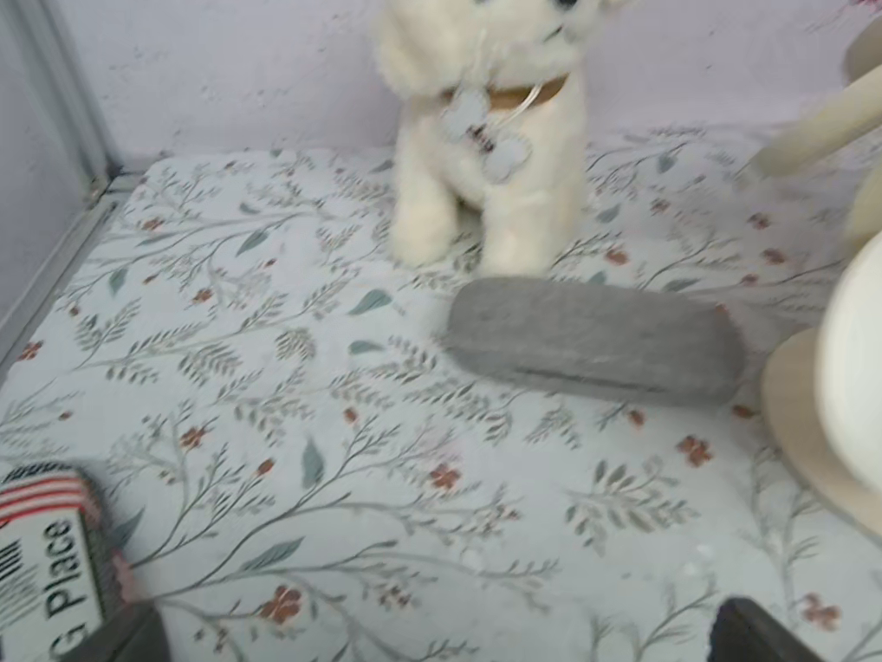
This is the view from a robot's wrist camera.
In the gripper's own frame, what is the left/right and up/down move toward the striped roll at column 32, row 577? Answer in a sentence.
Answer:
The alignment correction needed for the striped roll at column 32, row 577 in the gripper's frame is 157 millimetres to the left and 97 millimetres down.
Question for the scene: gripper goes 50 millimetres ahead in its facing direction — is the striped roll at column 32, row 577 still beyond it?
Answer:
yep
